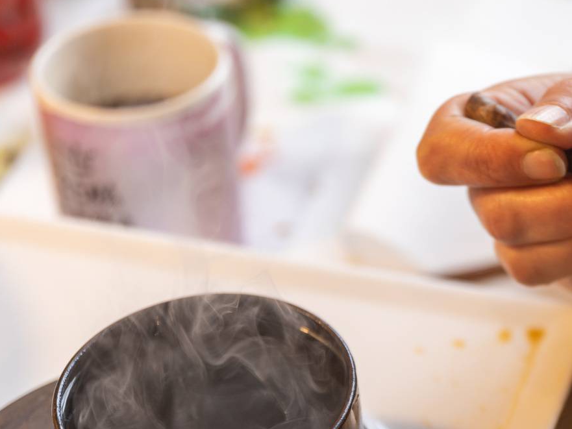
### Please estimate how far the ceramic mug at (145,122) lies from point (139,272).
85 mm

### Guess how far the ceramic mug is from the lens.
727 mm

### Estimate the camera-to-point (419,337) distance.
665 mm

